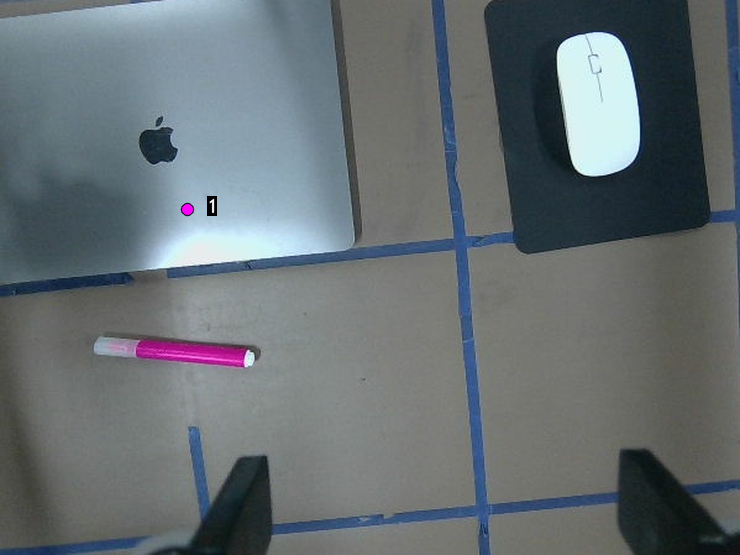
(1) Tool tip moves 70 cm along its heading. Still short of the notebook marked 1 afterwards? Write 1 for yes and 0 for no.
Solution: 0
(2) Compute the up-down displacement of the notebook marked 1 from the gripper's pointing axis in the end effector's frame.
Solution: 6.3 cm up
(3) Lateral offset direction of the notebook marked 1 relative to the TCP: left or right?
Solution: Left
